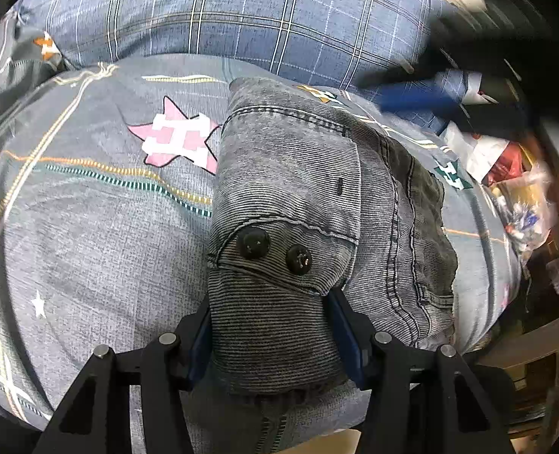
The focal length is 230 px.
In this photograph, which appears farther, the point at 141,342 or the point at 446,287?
the point at 446,287

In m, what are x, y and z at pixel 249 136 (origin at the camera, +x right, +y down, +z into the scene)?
(-0.018, -0.054, 0.131)

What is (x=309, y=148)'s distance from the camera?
0.134m

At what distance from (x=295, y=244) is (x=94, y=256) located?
4.74 inches

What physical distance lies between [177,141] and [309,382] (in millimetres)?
190

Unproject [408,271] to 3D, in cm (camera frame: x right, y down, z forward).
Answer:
(8.6, 2.9, 13.6)

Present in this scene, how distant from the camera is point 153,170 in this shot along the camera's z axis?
0.487 ft

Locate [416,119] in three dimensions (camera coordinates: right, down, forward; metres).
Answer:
(0.373, -0.292, 0.502)

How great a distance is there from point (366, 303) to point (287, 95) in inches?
5.86

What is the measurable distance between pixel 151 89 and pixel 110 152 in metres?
0.114

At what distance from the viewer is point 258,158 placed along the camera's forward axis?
0.402ft

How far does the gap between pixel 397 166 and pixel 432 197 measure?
64 millimetres

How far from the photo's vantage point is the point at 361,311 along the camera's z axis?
0.370 feet

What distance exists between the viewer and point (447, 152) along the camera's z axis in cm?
38.1

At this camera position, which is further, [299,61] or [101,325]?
[299,61]

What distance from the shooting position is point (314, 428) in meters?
0.107

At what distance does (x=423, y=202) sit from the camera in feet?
0.593

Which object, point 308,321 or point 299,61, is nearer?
point 308,321

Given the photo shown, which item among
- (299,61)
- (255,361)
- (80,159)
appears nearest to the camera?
(255,361)

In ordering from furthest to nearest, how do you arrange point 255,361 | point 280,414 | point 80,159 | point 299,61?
point 299,61
point 80,159
point 280,414
point 255,361

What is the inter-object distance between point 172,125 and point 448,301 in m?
0.281

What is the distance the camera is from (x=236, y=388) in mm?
79

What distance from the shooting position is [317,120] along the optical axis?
0.149 m
